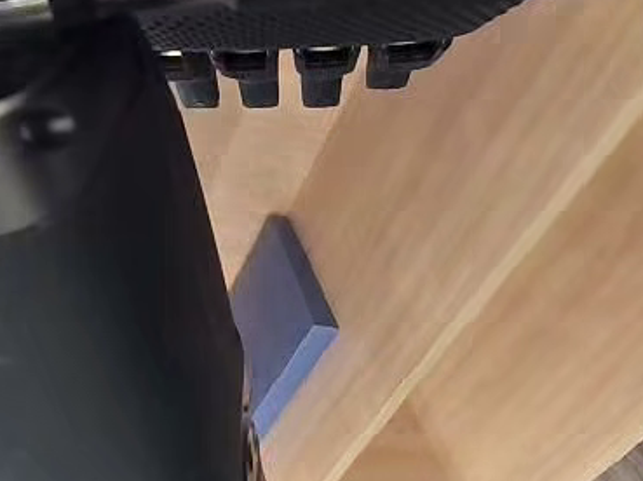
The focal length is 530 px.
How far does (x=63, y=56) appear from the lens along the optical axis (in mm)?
47

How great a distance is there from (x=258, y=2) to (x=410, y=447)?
0.99m

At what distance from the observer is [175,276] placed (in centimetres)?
6.2

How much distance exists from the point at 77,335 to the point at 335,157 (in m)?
0.65

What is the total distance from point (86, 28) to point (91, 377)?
0.04 m

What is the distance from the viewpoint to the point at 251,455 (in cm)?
8.7

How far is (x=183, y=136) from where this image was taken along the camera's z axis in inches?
2.61

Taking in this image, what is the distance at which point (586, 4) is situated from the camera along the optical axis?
0.41m

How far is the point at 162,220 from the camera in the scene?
6.0cm

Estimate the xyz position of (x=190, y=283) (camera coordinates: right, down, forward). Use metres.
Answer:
(-0.016, 0.005, 0.065)

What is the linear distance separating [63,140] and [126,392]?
29 millimetres

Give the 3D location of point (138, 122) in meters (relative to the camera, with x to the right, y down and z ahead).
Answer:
(-0.020, -0.013, 0.055)

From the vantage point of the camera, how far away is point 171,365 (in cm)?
6.3

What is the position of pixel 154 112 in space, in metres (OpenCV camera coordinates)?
(-0.019, -0.015, 0.058)

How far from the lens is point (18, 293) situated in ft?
0.16

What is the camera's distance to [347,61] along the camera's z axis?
112 mm
